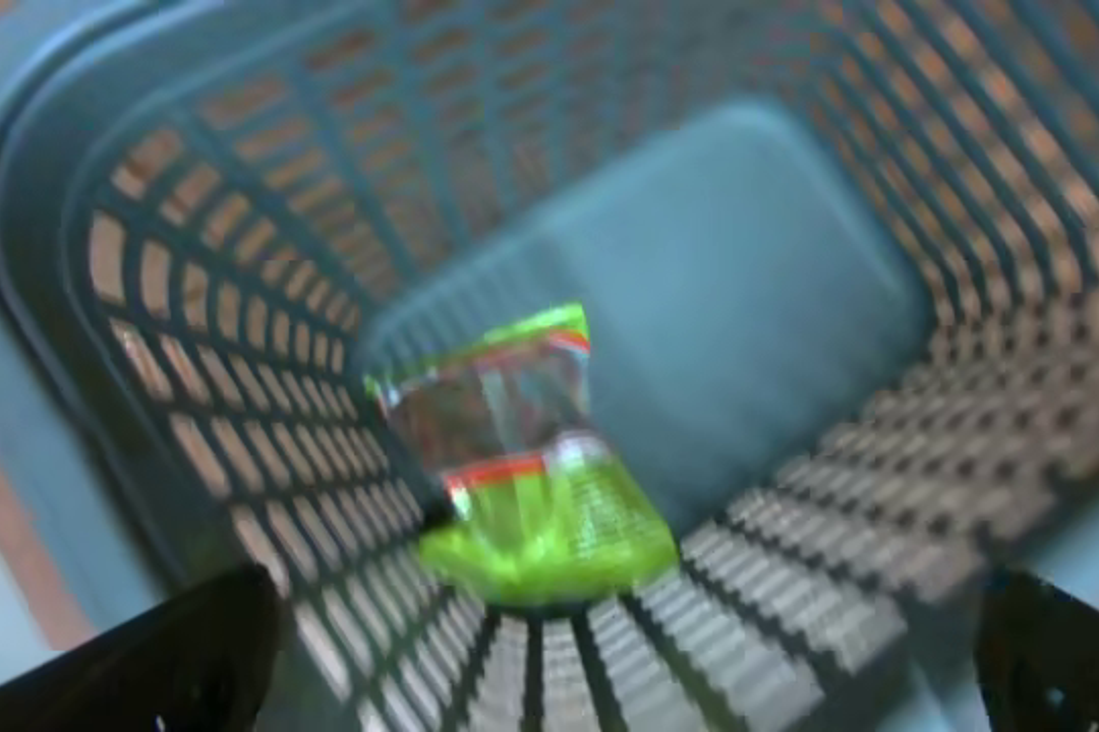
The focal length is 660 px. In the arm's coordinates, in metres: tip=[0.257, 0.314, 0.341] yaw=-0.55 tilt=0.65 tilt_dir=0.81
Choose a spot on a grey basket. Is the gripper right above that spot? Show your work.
Grey basket: pixel (841, 550)
Going straight down, the gripper lands at: (539, 519)
Error right in the image ~ 0.120 m
Error up in the image ~ -0.008 m
Image right, in the arm's axes = (cos(yaw), sin(yaw)) = (cos(-0.55), sin(-0.55)) = (0.853, -0.523)
Image up, in the arm's axes = (-sin(yaw), cos(yaw)) = (0.523, 0.853)
Move = error right * image right + error up * image up = 0.120 * (0.853, -0.523) + (-0.008) * (0.523, 0.853) = (0.098, -0.070) m
Target = tip + move = (0.257, 0.314) + (0.098, -0.070) = (0.355, 0.244) m
Length of the move = sqrt(0.098**2 + (-0.070)**2) = 0.120 m
Lined up (within 0.02 m)? 0.120 >= 0.02, so no
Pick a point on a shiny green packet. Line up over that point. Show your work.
Shiny green packet: pixel (524, 491)
Going straight down, the gripper lands at: (539, 519)
Error right in the image ~ -0.008 m
Error up in the image ~ 0.014 m
Image right, in the arm's axes = (cos(yaw), sin(yaw)) = (cos(-0.55), sin(-0.55)) = (0.853, -0.523)
Image up, in the arm's axes = (-sin(yaw), cos(yaw)) = (0.523, 0.853)
Move = error right * image right + error up * image up = -0.008 * (0.853, -0.523) + 0.014 * (0.523, 0.853) = (0.000, 0.016) m
Target = tip + move = (0.257, 0.314) + (0.000, 0.016) = (0.257, 0.330) m
Length of the move = sqrt(0.000**2 + 0.016**2) = 0.016 m
Lined up before moving (within 0.02 m)? 0.016 < 0.02, so yes
